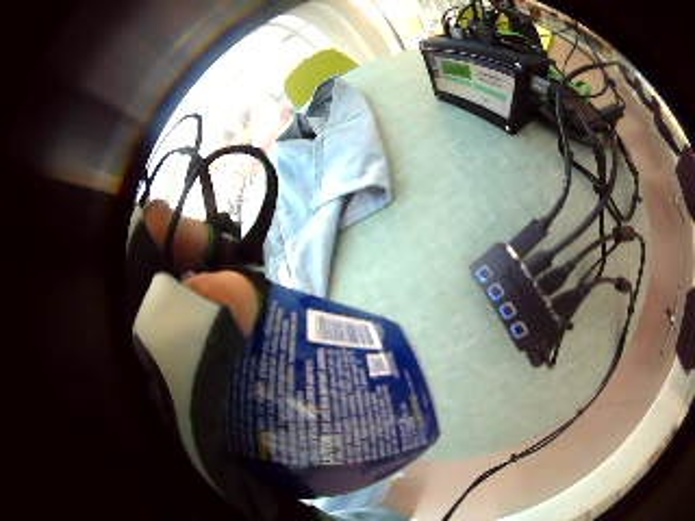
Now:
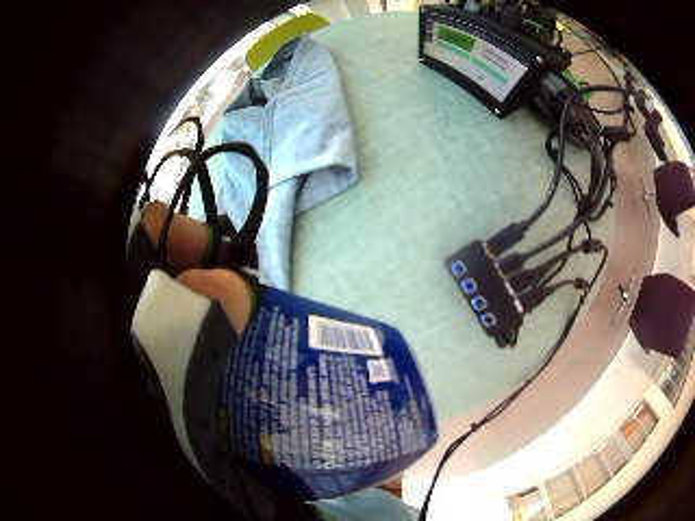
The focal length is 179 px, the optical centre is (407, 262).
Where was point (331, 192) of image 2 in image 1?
[369, 210]
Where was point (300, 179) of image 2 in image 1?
[345, 199]
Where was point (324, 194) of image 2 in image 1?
[363, 212]
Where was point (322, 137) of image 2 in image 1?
[362, 165]
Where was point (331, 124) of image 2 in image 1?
[369, 154]
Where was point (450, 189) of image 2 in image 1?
[473, 202]
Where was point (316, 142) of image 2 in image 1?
[357, 169]
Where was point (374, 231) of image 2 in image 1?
[406, 243]
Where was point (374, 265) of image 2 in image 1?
[404, 275]
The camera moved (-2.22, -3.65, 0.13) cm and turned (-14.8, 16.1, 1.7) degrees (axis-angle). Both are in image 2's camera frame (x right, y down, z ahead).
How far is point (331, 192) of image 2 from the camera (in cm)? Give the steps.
In image 1: (369, 210)
Lens distortion: too large to triangulate
Depth ≈ 15.8 cm
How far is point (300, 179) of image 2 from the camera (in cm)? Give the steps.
In image 1: (345, 199)
Lens distortion: too large to triangulate
Depth ≈ 14.6 cm
